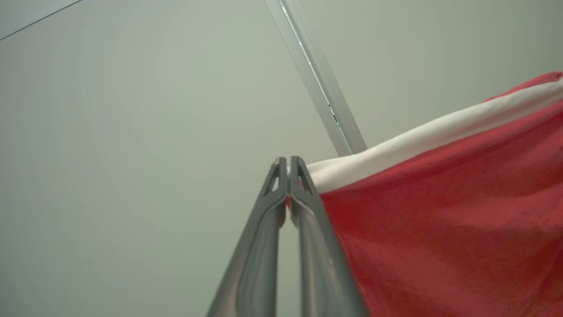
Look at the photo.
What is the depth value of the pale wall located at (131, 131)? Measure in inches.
18.3 inches, roughly.
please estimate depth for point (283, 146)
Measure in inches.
Maybe 19.6 inches.
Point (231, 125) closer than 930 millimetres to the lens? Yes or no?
Yes
